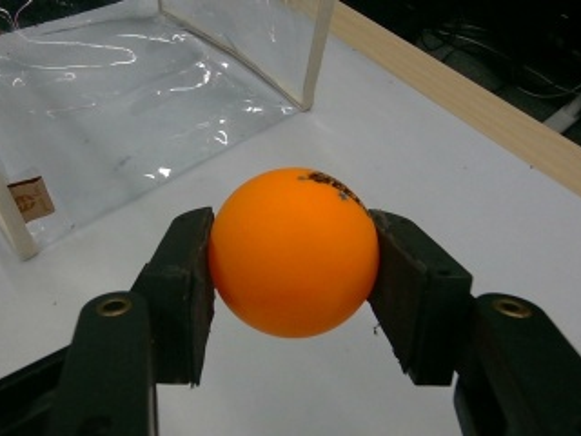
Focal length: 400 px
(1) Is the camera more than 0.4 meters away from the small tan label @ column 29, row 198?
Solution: no
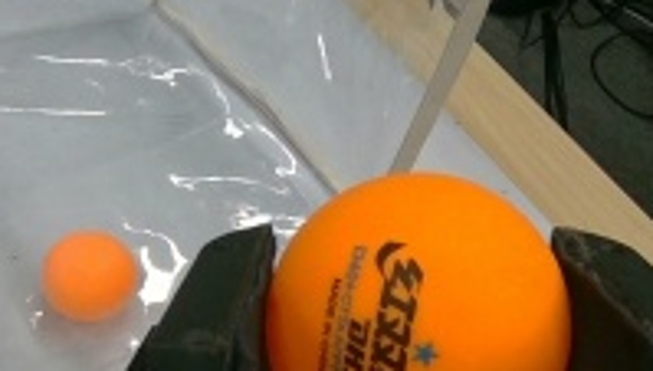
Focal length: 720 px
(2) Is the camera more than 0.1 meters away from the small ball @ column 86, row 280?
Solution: yes
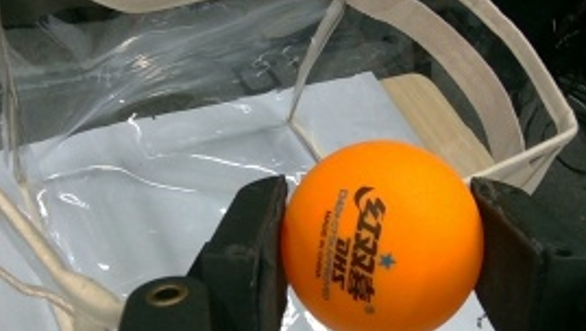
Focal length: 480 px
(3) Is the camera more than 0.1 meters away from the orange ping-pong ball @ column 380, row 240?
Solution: no
